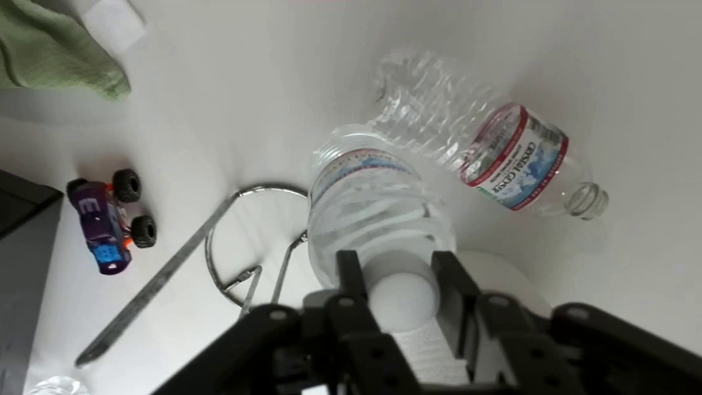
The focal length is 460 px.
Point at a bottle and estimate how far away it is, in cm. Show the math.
Position in the image: (446, 118)
Endpoints: (377, 76), (607, 204)
Size in the image = √((607 - 377)² + (204 - 76)²) = 263 px
Physical size ≈ 19.9 cm
Distance = focal length × physical size / size in the image = 460 × 19.9 / 263 = 34.8 cm
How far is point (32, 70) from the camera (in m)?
0.346
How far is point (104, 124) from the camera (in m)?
0.394
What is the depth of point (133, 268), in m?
0.444
